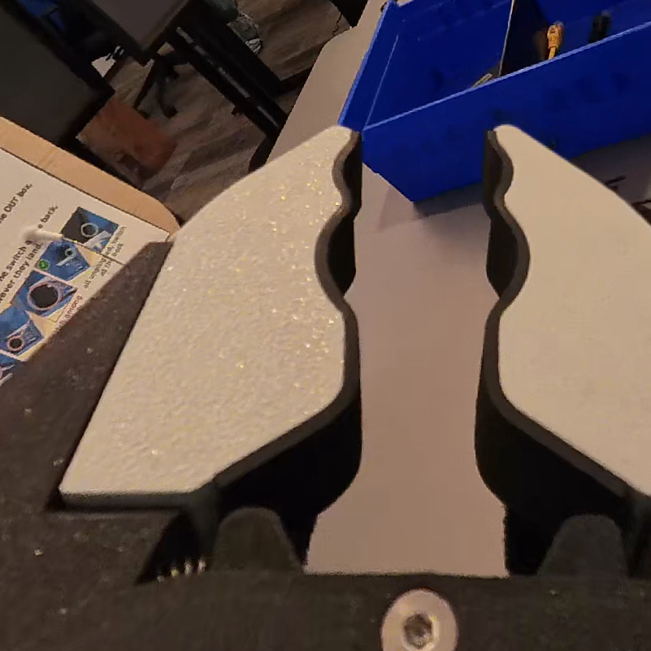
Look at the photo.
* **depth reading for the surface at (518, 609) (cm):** 5.6
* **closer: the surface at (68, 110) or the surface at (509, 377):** surface at (509, 377)
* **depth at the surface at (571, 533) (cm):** 6.2
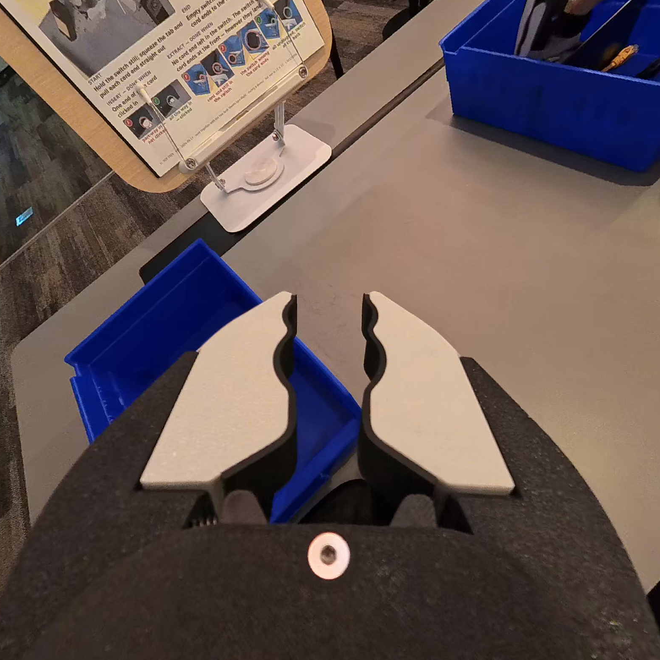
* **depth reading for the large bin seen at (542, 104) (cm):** 38.9
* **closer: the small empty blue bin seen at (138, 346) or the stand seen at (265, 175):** small empty blue bin
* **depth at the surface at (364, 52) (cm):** 197.1
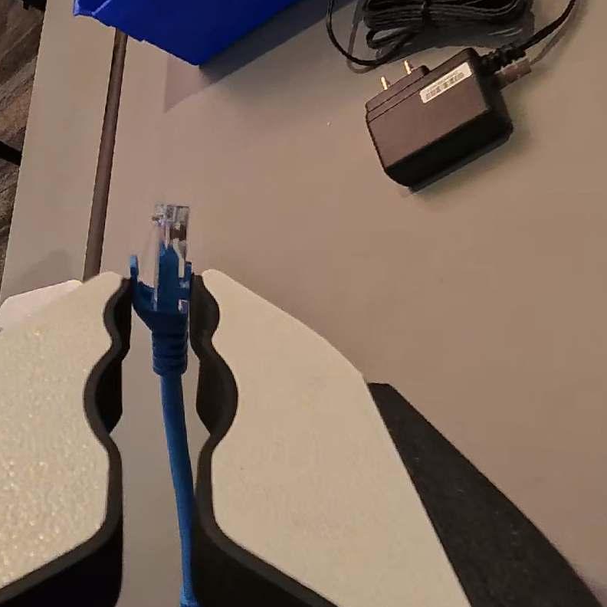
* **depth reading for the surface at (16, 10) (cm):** 273.7
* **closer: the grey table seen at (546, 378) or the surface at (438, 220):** grey table seen at (546, 378)
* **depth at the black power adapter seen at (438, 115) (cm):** 29.9
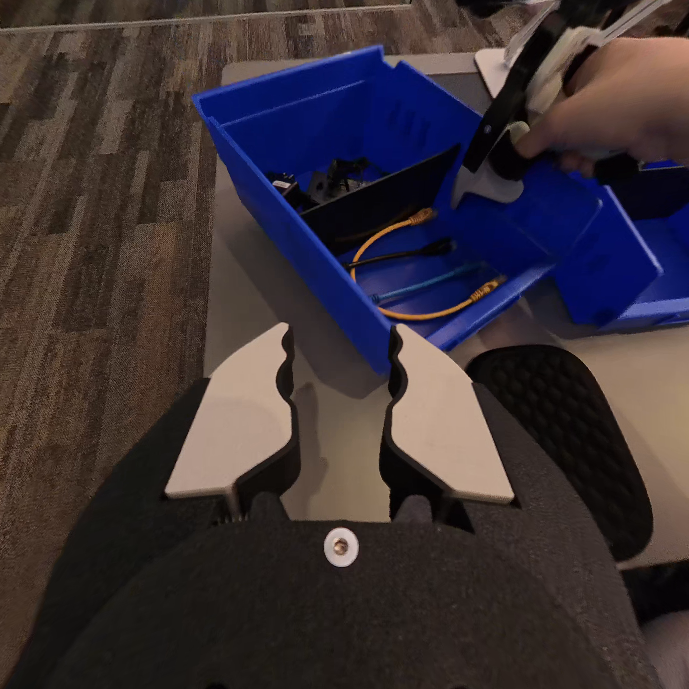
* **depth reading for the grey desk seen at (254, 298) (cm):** 32.5
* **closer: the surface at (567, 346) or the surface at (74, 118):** surface at (567, 346)
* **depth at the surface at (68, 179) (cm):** 140.5
